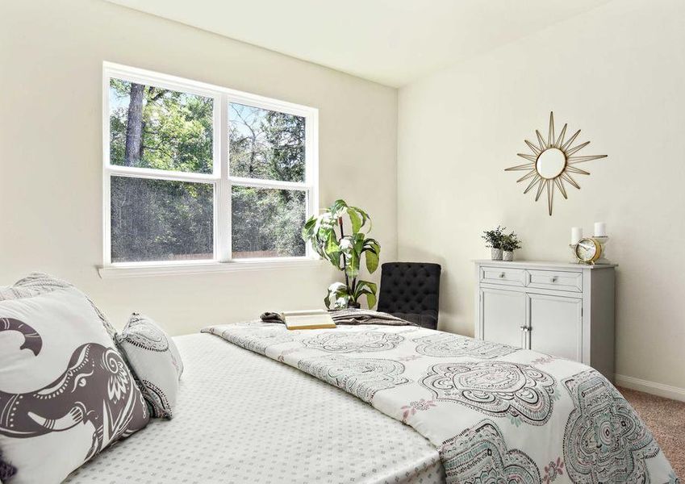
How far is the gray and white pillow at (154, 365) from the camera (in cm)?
128.6
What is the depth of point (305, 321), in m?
2.348
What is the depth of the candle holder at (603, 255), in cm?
313.1
